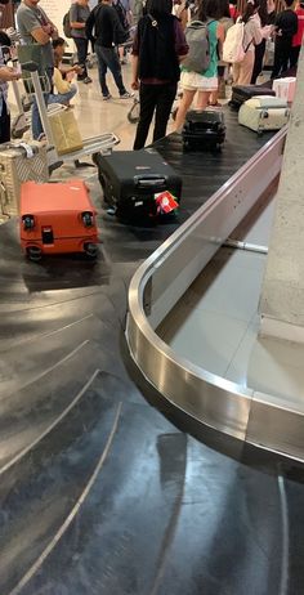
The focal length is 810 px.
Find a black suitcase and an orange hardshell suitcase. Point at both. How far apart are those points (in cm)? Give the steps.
Black suitcase: at (135, 182), depth ~ 489.2 cm
Orange hardshell suitcase: at (57, 219), depth ~ 449.0 cm
Offset in the image plane ~ 50.0 cm
Depth offset = 489.2 - 449.0 = 40.2 cm
Straight-line distance = sqrt(offset in the image plane**2 + depth offset**2) = sqrt(50.0**2 + 40.2**2) = 64.2 cm
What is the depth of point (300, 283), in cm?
423.7
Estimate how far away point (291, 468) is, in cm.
373.7
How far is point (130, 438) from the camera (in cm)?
377.7
